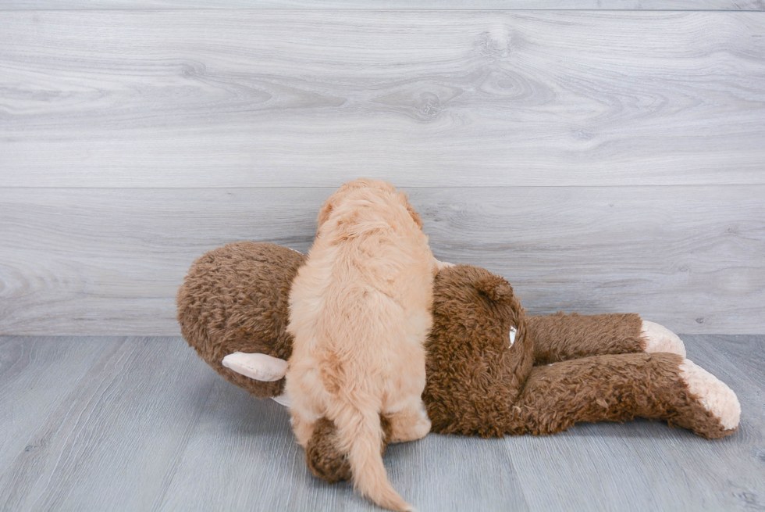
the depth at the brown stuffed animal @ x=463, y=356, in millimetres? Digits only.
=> 792
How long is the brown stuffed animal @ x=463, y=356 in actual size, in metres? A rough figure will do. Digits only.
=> 0.60
